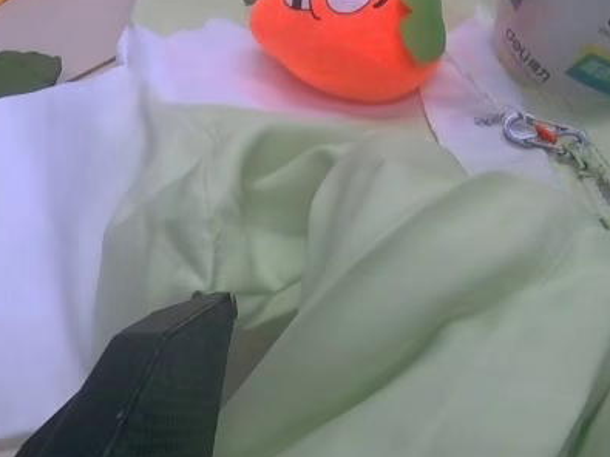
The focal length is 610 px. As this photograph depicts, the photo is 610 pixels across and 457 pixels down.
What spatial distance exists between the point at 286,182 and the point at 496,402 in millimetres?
75

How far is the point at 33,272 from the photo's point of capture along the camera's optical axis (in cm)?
23.0

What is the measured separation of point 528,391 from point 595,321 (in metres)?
0.021

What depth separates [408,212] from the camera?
0.387 ft

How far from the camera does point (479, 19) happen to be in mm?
304

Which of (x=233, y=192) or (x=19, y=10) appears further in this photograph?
(x=19, y=10)

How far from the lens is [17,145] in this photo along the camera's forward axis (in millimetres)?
276

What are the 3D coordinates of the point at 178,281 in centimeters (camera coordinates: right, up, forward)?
(-2.7, -1.2, 13.5)

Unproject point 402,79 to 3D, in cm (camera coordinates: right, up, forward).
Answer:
(4.2, 6.3, 26.1)

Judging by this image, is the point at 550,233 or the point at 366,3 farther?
the point at 366,3

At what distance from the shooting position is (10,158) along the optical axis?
27.2cm

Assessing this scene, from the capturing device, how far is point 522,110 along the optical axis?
0.252m

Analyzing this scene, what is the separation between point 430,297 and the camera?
105mm

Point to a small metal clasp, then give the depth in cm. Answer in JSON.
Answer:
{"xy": [542, 135], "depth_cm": 23.9}

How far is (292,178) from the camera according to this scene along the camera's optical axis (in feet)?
0.489

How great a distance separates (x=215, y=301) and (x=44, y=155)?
20.3 centimetres

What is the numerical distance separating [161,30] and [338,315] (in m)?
0.284

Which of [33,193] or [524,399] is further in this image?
[33,193]
